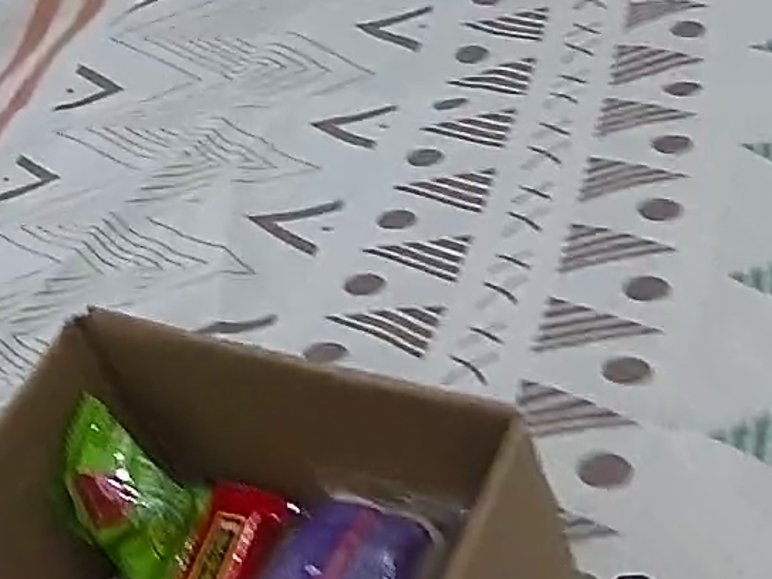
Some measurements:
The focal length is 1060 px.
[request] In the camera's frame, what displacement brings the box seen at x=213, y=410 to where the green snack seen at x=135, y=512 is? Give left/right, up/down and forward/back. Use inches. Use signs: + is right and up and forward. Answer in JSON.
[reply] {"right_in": -1.0, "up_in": -1.3, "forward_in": -0.1}
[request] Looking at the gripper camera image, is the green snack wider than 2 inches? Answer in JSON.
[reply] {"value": false}
